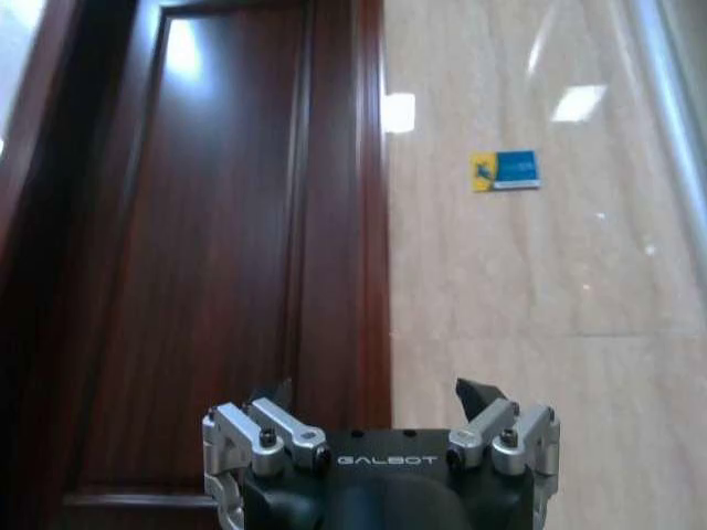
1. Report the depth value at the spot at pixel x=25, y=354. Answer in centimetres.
71.1 cm.
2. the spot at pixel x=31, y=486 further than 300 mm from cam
Yes.
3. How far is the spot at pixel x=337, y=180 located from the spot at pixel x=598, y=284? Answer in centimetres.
50.4 cm.
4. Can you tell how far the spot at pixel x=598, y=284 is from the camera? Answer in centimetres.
57.1 cm.
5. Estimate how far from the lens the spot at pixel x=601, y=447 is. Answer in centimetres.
50.8 cm.
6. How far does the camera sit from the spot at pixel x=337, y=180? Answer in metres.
0.784 m.
